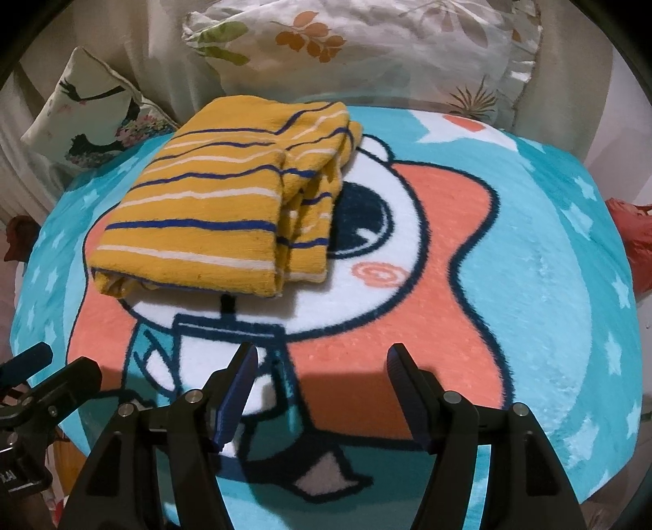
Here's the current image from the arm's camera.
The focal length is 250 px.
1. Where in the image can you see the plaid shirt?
no plaid shirt in this image
